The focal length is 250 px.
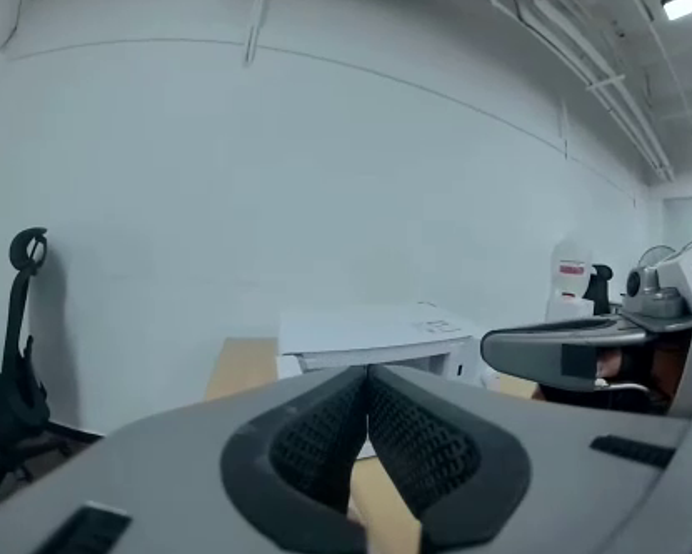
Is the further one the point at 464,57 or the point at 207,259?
the point at 464,57

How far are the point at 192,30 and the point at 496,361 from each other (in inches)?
70.40

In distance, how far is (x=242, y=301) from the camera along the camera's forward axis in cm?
117.9

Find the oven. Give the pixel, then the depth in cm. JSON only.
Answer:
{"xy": [376, 336], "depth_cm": 46.2}

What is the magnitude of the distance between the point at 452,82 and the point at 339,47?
827 mm

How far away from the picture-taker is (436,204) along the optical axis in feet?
4.64

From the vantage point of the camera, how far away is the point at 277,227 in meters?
1.18

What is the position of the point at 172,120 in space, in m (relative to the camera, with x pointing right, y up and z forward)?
(-0.853, 0.712, 0.950)

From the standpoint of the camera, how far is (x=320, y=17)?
104.0 centimetres

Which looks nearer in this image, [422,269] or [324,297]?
[324,297]

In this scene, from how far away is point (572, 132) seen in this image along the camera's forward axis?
1837mm

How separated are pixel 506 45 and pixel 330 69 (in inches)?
72.40

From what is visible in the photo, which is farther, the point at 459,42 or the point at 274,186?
the point at 459,42

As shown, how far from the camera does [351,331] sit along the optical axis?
48.5 centimetres

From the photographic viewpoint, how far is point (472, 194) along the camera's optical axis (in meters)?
1.49

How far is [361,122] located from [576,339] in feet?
4.63

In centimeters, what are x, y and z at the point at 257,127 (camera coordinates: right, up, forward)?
(-44.5, 71.2, 107.2)

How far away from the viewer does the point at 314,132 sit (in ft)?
3.78
